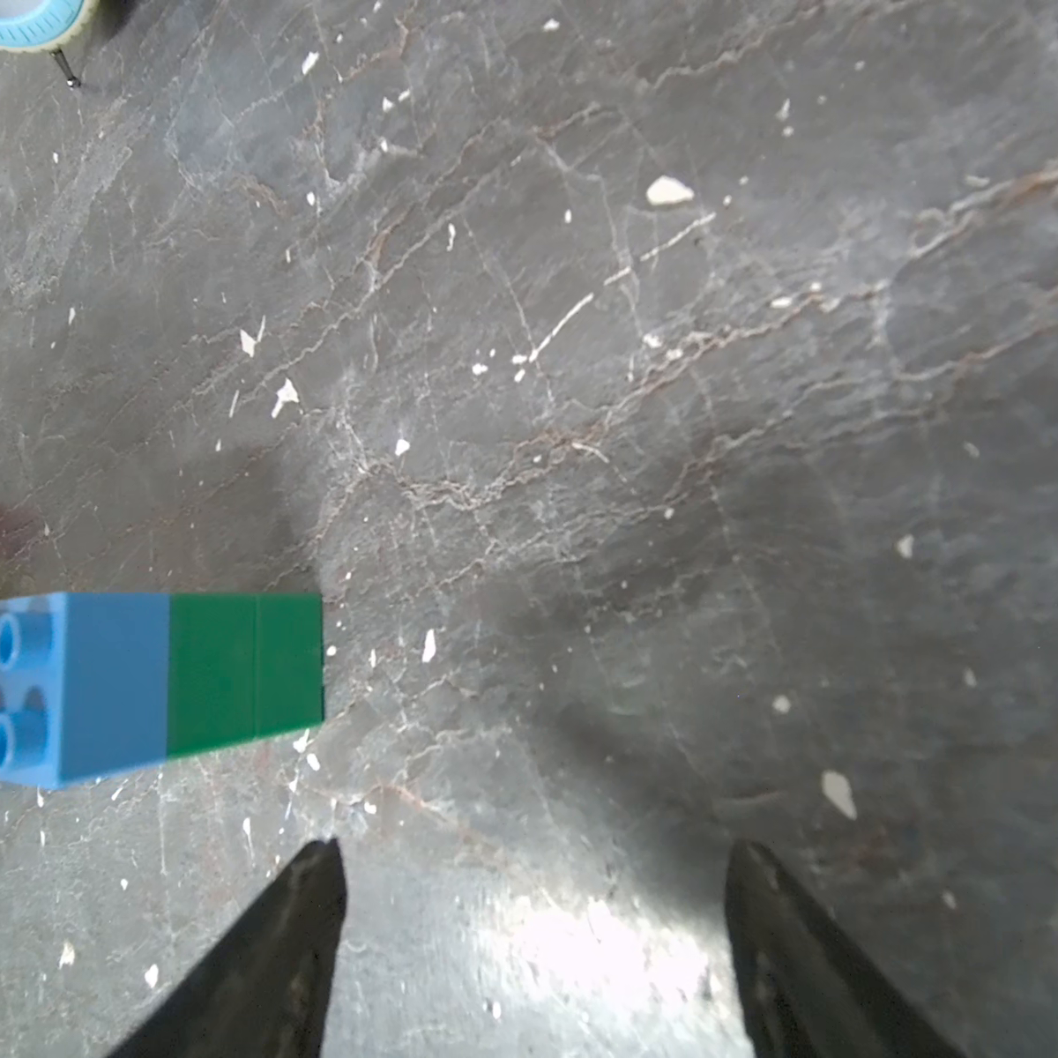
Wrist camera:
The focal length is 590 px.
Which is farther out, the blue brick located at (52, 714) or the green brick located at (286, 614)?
green brick

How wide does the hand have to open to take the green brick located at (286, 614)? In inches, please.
0.6

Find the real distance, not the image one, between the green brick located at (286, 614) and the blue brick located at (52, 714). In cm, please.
4.9

